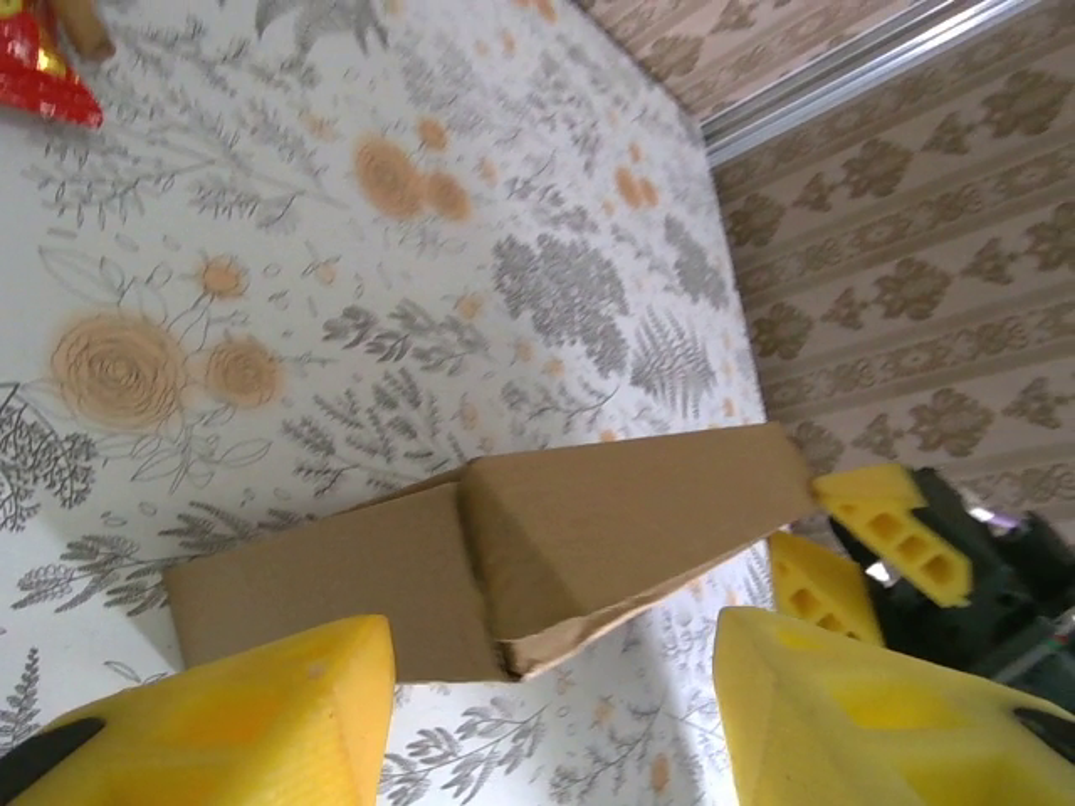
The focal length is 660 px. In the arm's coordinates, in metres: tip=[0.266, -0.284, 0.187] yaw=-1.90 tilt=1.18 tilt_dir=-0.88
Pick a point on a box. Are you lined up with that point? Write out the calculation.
Box: pixel (498, 563)
Going straight down, the gripper lands at: (101, 685)
Error right in the picture ≈ 0.016 m
Error up in the picture ≈ 0.018 m
Picture right, in the arm's axes = (cos(yaw), sin(yaw)) = (cos(-1.90), sin(-1.90)) = (-0.323, -0.946)
Picture up, in the arm's axes = (-sin(yaw), cos(yaw)) = (0.946, -0.323)
Move = error right * picture right + error up * picture up = 0.016 * (-0.323, -0.946) + 0.018 * (0.946, -0.323) = (0.012, -0.021) m
Target = tip + move = (0.266, -0.284) + (0.012, -0.021) = (0.278, -0.305) m
Distance to move = sqrt(0.012^2 + (-0.021)^2) = 0.024 m
Lined up (within 0.02 m)? 0.024 >= 0.02, so no
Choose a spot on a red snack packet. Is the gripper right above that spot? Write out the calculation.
Red snack packet: pixel (39, 83)
Going straight down, the gripper lands at: (101, 685)
Error right in the picture ≈ -0.069 m
Error up in the picture ≈ 0.172 m
Picture right, in the arm's axes = (cos(yaw), sin(yaw)) = (cos(-1.90), sin(-1.90)) = (-0.323, -0.946)
Picture up, in the arm's axes = (-sin(yaw), cos(yaw)) = (0.946, -0.323)
Move = error right * picture right + error up * picture up = -0.069 * (-0.323, -0.946) + 0.172 * (0.946, -0.323) = (0.185, 0.010) m
Target = tip + move = (0.266, -0.284) + (0.185, 0.010) = (0.451, -0.274) m
Distance to move = sqrt(0.185^2 + 0.010^2) = 0.185 m
Lined up (within 0.02 m)? 0.185 >= 0.02, so no
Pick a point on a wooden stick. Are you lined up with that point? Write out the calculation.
Wooden stick: pixel (88, 34)
Going straight down, the gripper lands at: (101, 685)
Error right in the picture ≈ -0.064 m
Error up in the picture ≈ 0.194 m
Picture right, in the arm's axes = (cos(yaw), sin(yaw)) = (cos(-1.90), sin(-1.90)) = (-0.323, -0.946)
Picture up, in the arm's axes = (-sin(yaw), cos(yaw)) = (0.946, -0.323)
Move = error right * picture right + error up * picture up = -0.064 * (-0.323, -0.946) + 0.194 * (0.946, -0.323) = (0.204, -0.002) m
Target = tip + move = (0.266, -0.284) + (0.204, -0.002) = (0.470, -0.286) m
Distance to move = sqrt(0.204^2 + (-0.002)^2) = 0.204 m
Lined up (within 0.02 m)? 0.204 >= 0.02, so no
